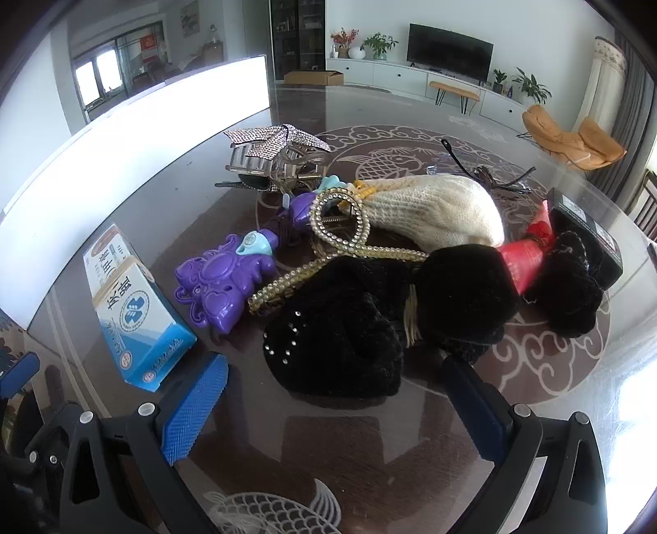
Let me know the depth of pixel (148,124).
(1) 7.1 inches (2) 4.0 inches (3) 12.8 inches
1

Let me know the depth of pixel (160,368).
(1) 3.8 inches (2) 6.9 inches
1

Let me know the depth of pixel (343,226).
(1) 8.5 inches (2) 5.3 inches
2

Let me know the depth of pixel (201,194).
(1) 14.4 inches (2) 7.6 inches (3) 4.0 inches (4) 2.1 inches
2

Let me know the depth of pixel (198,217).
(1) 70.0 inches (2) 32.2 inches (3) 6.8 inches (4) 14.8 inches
3

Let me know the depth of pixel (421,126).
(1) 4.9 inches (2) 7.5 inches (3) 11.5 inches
3

